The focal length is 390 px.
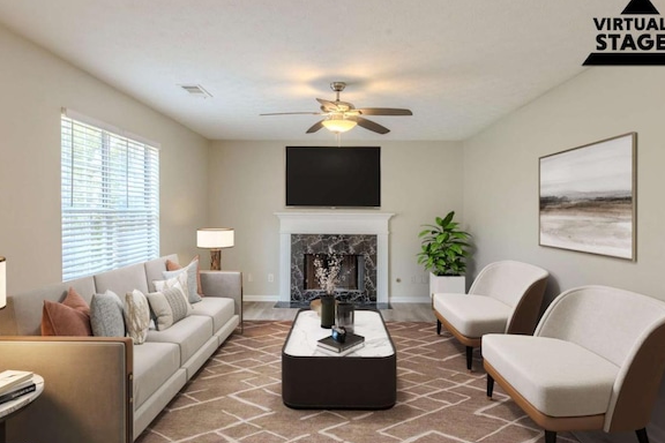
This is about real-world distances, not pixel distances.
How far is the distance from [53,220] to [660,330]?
13.3ft

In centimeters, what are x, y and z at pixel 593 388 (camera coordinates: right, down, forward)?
(145, 93, 215)

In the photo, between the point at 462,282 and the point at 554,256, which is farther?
the point at 462,282

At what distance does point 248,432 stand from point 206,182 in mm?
4472

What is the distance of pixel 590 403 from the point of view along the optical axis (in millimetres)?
2156

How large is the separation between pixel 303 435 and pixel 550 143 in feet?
11.0

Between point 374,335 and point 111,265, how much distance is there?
101 inches

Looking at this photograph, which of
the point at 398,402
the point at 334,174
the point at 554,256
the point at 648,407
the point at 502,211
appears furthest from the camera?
the point at 334,174

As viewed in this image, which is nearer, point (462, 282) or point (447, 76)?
point (447, 76)

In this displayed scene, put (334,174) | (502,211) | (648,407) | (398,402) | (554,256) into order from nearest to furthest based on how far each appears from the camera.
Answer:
(648,407)
(398,402)
(554,256)
(502,211)
(334,174)

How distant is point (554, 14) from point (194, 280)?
3.91 meters

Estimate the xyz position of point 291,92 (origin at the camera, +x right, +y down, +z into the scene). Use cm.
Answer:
(-40, -126, 384)

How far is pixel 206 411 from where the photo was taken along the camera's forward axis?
284 centimetres

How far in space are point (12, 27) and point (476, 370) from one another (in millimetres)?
4394

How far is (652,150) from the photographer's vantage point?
2.52 m

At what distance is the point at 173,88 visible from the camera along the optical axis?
373cm

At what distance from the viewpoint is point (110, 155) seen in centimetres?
374

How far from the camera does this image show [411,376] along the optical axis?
345 centimetres

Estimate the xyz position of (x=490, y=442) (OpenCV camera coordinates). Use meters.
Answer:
(0.99, 1.39, 2.44)

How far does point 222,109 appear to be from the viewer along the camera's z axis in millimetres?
4451

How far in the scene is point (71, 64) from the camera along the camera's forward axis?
10.3 feet

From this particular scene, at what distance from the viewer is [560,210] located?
3.51 m

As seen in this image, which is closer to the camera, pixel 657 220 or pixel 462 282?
pixel 657 220
